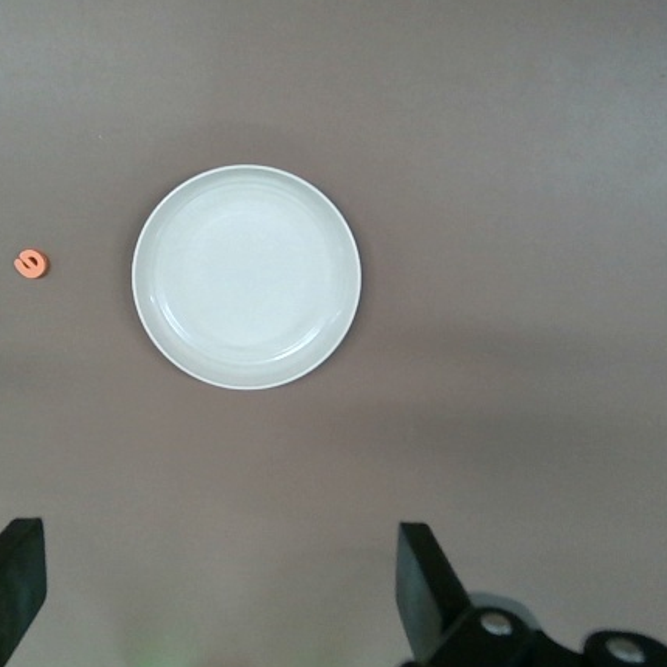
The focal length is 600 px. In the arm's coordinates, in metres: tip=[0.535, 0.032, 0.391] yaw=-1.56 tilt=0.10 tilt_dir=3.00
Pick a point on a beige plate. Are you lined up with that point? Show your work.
Beige plate: pixel (247, 278)
Going straight down, the gripper lands at: (256, 291)
Offset right in the image: about -0.007 m
Offset up in the image: about 0.012 m
Image right, in the arm's axes = (cos(yaw), sin(yaw)) = (cos(-1.56), sin(-1.56)) = (0.011, -1.000)
Image up, in the arm's axes = (-sin(yaw), cos(yaw)) = (1.000, 0.011)
Move = offset right * image right + offset up * image up = -0.007 * (0.011, -1.000) + 0.012 * (1.000, 0.011) = (0.012, 0.007) m
New position = tip + move = (0.535, 0.032) + (0.012, 0.007) = (0.547, 0.039) m
Length of the move = sqrt(0.012^2 + 0.007^2) = 0.014 m
Lined up (within 0.02 m)? 0.014 < 0.02, so yes
